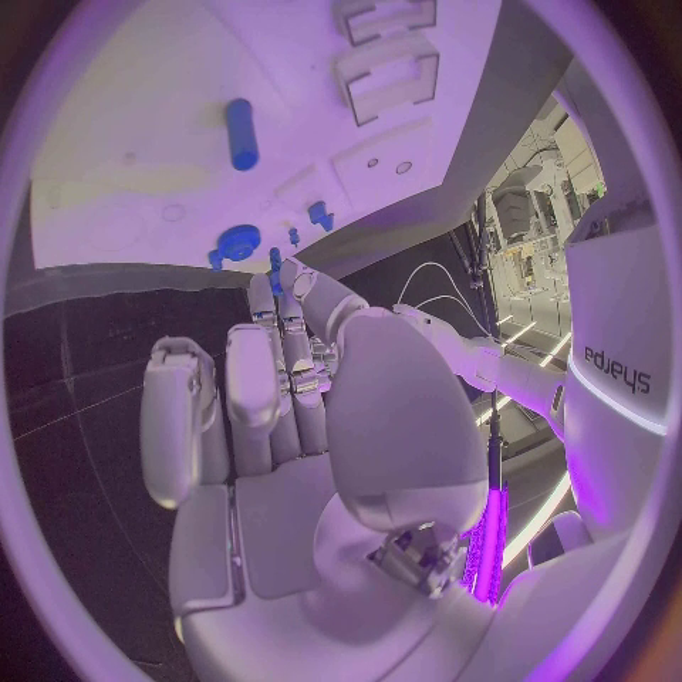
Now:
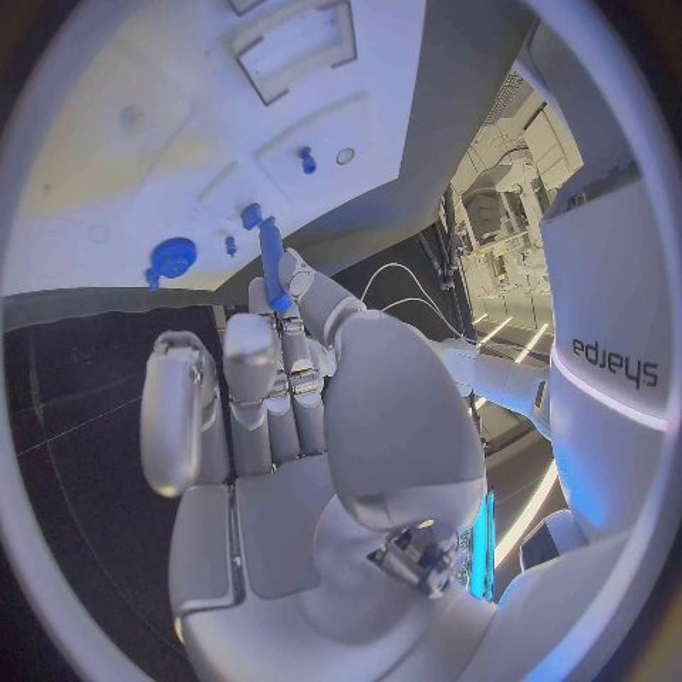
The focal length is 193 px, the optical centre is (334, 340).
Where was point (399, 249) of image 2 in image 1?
[433, 246]
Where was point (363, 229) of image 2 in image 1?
[403, 226]
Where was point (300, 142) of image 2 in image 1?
[370, 154]
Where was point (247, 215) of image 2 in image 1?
[314, 210]
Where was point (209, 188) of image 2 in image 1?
[286, 184]
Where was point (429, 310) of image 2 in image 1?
[461, 308]
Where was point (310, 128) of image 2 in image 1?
[381, 144]
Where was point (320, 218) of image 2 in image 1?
[369, 215]
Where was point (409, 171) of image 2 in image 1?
[452, 180]
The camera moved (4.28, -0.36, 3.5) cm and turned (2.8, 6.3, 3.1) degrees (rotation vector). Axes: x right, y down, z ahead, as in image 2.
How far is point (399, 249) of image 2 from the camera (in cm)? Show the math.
Same point in image 1: (433, 246)
Lens distortion: too large to triangulate
Estimated depth ≈ 69.2 cm
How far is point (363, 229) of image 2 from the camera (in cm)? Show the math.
Same point in image 1: (403, 226)
Lens distortion: too large to triangulate
Estimated depth ≈ 43.0 cm
